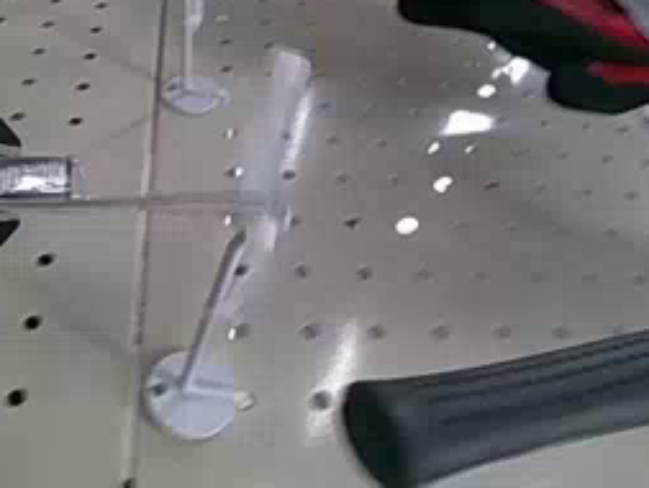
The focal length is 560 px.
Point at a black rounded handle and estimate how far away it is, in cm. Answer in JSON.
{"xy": [573, 399], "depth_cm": 12.6}
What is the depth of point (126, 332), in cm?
21.6
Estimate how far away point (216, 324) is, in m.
0.22
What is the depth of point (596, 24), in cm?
25.5
